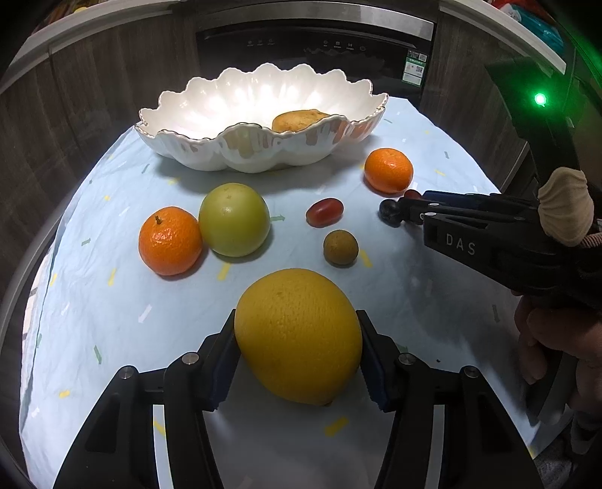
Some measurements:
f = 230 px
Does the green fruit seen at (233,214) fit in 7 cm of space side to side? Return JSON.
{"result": true}

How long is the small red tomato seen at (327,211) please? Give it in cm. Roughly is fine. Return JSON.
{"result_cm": 3}

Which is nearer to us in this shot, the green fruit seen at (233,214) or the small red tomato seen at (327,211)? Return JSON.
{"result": "green fruit"}

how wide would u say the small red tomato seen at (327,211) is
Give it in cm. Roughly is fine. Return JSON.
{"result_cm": 2}

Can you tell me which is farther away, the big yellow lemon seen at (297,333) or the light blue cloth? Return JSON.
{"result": "light blue cloth"}

